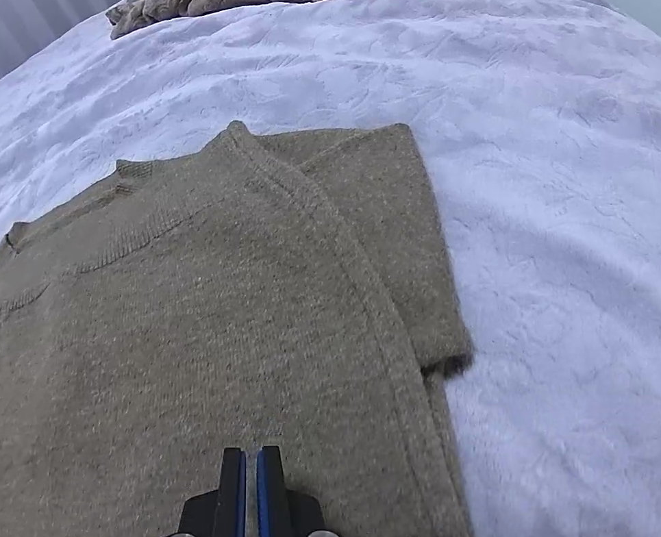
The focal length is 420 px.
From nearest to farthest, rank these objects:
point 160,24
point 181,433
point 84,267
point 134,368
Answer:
1. point 181,433
2. point 134,368
3. point 84,267
4. point 160,24

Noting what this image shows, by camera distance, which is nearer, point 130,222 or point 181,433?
point 181,433

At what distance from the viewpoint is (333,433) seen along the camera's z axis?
0.137 meters

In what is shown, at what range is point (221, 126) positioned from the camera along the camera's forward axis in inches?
11.90

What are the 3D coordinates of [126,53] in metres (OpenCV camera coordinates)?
(-0.260, -0.319, 0.489)

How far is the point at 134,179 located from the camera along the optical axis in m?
0.286

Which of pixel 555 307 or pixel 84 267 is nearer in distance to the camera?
pixel 555 307

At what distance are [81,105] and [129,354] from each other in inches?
14.87

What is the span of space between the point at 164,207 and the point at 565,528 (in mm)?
261

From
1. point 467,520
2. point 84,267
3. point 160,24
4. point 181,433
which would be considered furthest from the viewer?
point 160,24

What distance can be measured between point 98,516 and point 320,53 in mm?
358

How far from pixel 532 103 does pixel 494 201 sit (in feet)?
0.330

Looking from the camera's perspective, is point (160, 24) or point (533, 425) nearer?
point (533, 425)

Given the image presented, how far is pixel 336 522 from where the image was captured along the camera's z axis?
0.378 ft

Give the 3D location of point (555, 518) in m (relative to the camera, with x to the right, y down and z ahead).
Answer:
(0.078, 0.074, 0.106)

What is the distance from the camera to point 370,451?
5.08 inches

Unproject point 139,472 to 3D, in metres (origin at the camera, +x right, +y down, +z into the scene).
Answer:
(-0.074, 0.079, 0.140)

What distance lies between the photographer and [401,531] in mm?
109

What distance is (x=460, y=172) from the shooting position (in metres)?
0.221

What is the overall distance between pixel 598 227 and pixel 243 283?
0.576 ft

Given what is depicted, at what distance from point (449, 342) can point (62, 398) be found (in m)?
0.179

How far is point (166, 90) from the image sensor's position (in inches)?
14.09

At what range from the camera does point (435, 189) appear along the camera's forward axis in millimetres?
219
